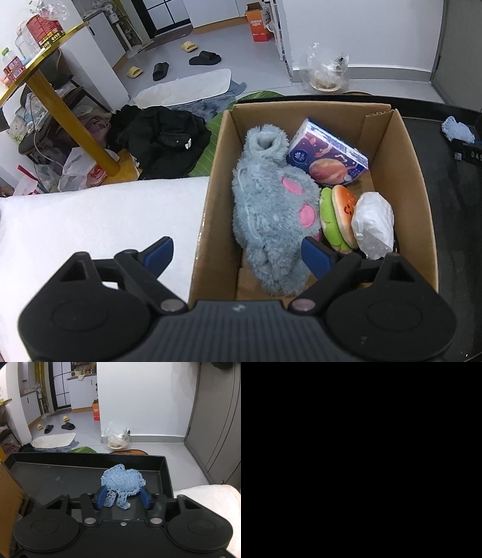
[INFO] the plastic bag located at <117, 439> depth from viewpoint: 93.7cm
[INFO] depth offset pixel <192, 420> relative to the black tray located at <49, 476>: 76.3cm
[INFO] distance camera to pixel <203, 397>: 68.5cm
[INFO] measured distance the plastic bag located at <117, 439> to the black tray located at <49, 476>: 78.8cm
